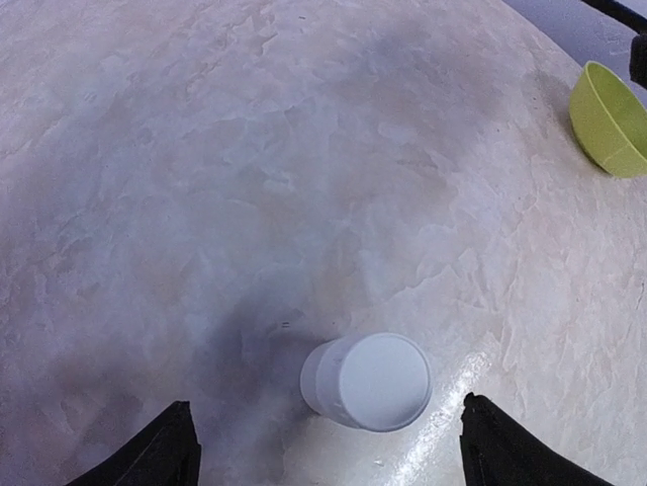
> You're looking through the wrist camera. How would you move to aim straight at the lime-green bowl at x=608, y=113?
Right 0.211 m, then up 0.088 m
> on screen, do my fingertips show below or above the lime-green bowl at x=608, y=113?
Below
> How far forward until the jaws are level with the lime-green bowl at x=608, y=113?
0.155 m
